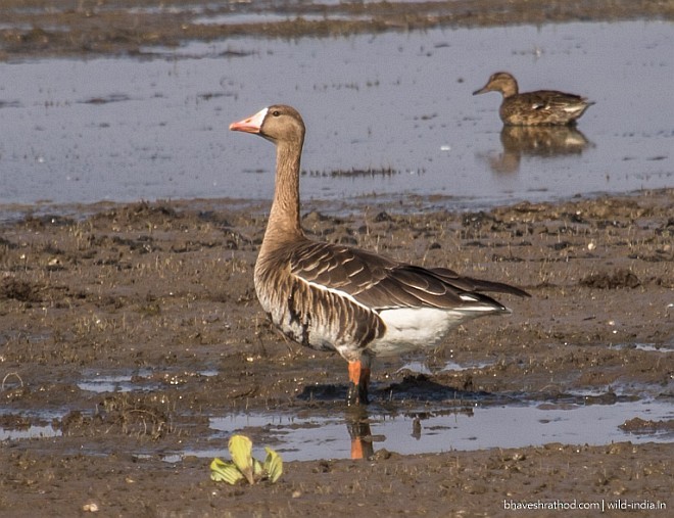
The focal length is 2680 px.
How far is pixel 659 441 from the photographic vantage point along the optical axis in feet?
54.1

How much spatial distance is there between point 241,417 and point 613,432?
277 centimetres

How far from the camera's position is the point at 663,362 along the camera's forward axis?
20250mm

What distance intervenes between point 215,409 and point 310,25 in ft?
187

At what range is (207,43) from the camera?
70.7 metres

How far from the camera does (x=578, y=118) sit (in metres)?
47.2

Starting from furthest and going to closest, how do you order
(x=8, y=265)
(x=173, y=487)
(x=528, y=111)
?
(x=528, y=111) → (x=8, y=265) → (x=173, y=487)

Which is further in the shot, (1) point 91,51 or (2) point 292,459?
(1) point 91,51

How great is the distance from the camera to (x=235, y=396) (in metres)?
19.4

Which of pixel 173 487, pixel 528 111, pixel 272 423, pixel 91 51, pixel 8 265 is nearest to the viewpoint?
pixel 173 487

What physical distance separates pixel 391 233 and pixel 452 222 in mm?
1607

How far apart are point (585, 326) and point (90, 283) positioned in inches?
216

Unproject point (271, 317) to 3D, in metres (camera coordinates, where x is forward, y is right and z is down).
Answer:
(18.69, -0.46, 0.41)

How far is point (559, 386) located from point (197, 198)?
54.3 feet

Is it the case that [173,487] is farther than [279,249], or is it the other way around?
[279,249]

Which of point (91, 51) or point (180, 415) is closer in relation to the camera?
point (180, 415)

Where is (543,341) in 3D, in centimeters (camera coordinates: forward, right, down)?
(2161, 167, 67)

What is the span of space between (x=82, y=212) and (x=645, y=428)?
58.7 feet

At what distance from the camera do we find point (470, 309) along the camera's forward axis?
17.2 m

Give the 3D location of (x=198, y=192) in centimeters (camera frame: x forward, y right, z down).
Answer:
(3678, -190, -91)

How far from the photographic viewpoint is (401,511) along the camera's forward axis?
1344 centimetres

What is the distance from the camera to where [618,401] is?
19000 millimetres

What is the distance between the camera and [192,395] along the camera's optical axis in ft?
63.6
